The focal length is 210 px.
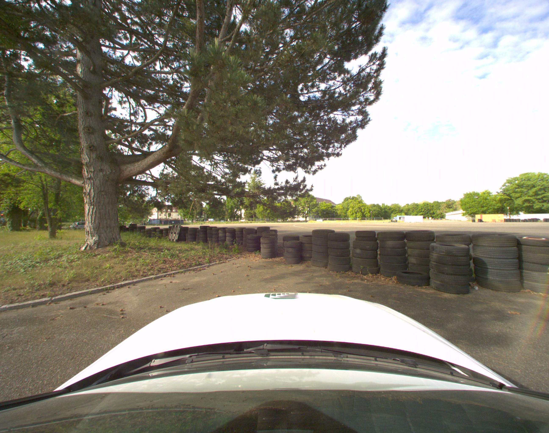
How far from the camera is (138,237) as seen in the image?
15.2 meters

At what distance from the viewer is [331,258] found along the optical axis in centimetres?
602

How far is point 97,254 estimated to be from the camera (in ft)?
21.7

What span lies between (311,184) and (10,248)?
51.3ft

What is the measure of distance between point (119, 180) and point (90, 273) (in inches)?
166

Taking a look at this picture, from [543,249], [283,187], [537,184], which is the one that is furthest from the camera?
[537,184]

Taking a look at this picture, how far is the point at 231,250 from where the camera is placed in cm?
970

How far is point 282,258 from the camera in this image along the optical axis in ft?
25.7

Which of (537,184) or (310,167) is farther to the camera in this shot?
(537,184)

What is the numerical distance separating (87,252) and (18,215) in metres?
30.0

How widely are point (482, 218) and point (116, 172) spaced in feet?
310

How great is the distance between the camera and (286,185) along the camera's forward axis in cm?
1097

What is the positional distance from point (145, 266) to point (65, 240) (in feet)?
44.3

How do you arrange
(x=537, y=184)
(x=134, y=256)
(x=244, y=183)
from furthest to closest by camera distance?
(x=537, y=184)
(x=244, y=183)
(x=134, y=256)

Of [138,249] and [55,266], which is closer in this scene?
[55,266]

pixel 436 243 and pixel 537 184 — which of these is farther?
pixel 537 184

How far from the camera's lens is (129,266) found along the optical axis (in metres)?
5.76

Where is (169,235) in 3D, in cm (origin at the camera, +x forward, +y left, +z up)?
(1470, 782, -141)

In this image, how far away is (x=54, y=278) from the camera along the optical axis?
455cm

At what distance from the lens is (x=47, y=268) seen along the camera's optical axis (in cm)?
534

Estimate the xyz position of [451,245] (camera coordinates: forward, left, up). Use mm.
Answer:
(4431, -3732, -644)

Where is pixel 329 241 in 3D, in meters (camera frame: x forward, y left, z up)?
(6.07, -1.50, -0.76)

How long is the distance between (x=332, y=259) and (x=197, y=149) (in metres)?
4.72
